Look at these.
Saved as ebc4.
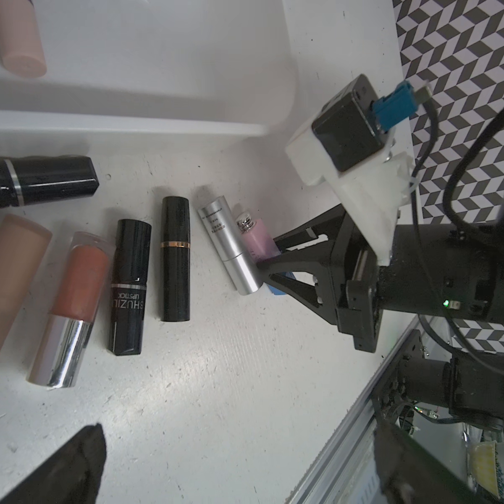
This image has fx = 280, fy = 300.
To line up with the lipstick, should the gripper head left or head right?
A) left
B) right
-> A)
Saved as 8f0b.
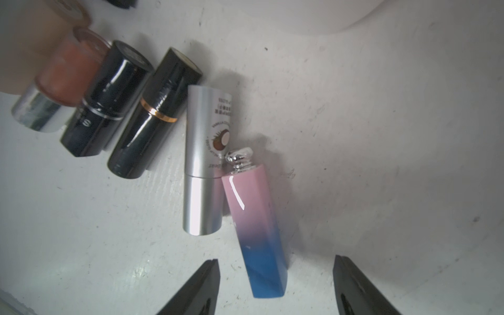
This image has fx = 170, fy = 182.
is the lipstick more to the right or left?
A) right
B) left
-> B)
